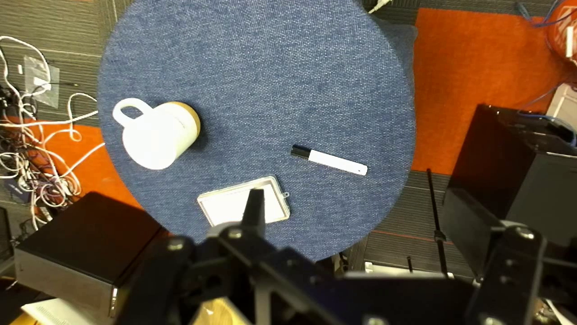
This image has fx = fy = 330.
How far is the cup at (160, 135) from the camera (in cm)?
52.9
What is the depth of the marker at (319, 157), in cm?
60.5
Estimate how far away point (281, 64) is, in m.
0.544
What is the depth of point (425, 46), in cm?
127.7
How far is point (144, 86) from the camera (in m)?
0.594
